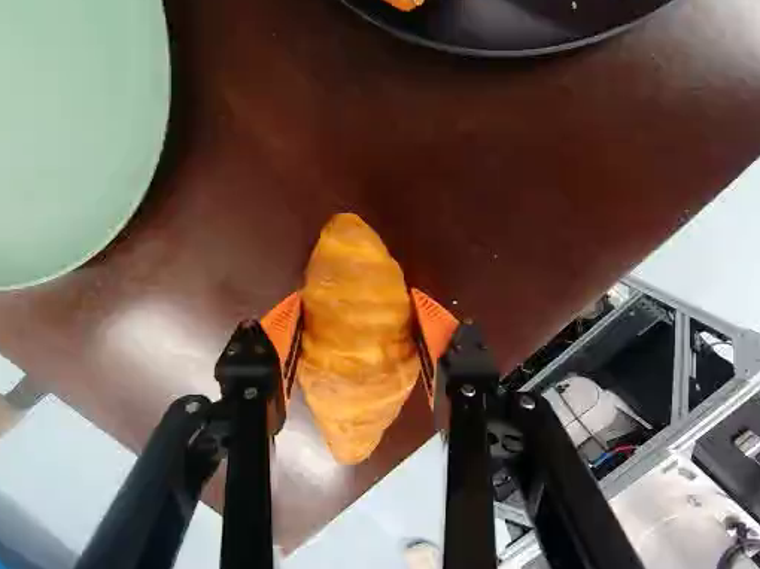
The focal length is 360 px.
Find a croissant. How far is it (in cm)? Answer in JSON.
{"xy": [359, 365], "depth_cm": 16.7}
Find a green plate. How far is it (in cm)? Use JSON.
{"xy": [18, 45], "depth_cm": 18.0}
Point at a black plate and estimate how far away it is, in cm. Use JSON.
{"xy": [520, 14], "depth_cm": 16.9}
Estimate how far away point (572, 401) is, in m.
0.622
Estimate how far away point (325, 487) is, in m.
0.251
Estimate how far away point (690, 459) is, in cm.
44.9
